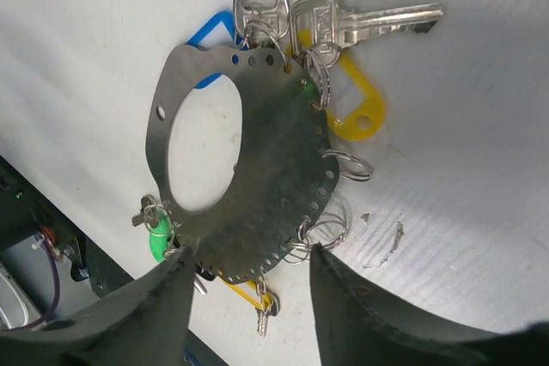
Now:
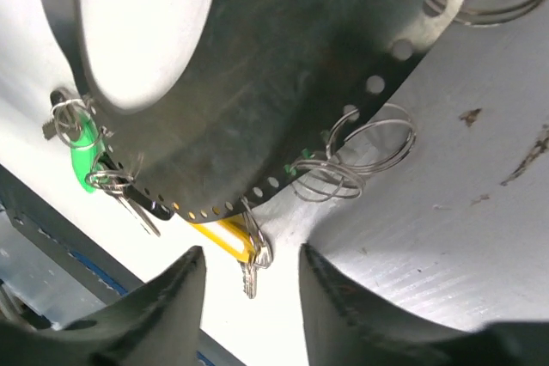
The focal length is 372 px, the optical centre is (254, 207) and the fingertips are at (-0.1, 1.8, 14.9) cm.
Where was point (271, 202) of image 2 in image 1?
[275, 269]
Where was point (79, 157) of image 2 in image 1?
[156, 240]
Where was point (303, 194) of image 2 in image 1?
[294, 261]
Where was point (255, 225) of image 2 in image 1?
[267, 283]
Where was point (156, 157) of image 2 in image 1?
[208, 241]
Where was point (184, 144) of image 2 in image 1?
[225, 233]
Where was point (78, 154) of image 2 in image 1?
[155, 237]
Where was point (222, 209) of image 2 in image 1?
[248, 273]
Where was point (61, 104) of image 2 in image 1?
[148, 205]
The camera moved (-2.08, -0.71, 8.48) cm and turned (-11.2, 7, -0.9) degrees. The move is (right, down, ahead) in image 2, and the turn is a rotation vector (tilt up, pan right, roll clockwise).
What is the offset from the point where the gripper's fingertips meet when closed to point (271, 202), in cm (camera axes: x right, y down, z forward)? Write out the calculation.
In image 1: (275, 269)
Lens distortion: small
With the camera's turn undone = (275, 269) rotated by (11.2, -7, 0.9) degrees = (229, 196)
Disparity in x = 229 - 271 = -42 px
Pixels from centre = 229 - 254 = -25 px
Depth = (focal length * move right - pixels from centre * move ahead) / disparity = (372 * (-2.08) - (-25) * 8.48) / (-42) = (-773.76 - (-212)) / (-42) = -561.76 / (-42) = 13.4 cm
Right of the camera = (x - centre x) * depth / focal length = (271 - 254) * 13.4 / 372 = 0.6 cm
Down from the camera = (y - centre y) * depth / focal length = (202 - 207) * 13.4 / 372 = -0.2 cm
Offset = (right, down, depth) - fingertips = (0.6, -0.2, 13.4) - (-0.1, 1.8, 14.9) = (0.7, -2.0, -1.5) cm
Between the fingers? no
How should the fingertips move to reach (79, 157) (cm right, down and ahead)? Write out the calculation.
In image 1: (156, 240)
Lens distortion: small
With the camera's turn undone = (156, 240) rotated by (11.2, -7, 0.9) degrees = (105, 165)
Disparity in x = 105 - 79 = 26 px
Pixels from centre = 105 - 254 = -149 px
Depth = (focal length * move right - pixels from centre * move ahead) / disparity = (372 * (-2.08) - (-149) * 8.48) / 26 = (-773.76 - (-1263.52)) / 26 = 489.76 / 26 = 18.8 cm
Right of the camera = (x - centre x) * depth / focal length = (79 - 254) * 18.8 / 372 = -8.8 cm
Down from the camera = (y - centre y) * depth / focal length = (157 - 207) * 18.8 / 372 = -2.5 cm
Offset = (right, down, depth) - fingertips = (-8.8, -2.5, 18.8) - (-0.1, 1.8, 14.9) = (-8.7, -4.3, 3.9) cm
Between the fingers? no
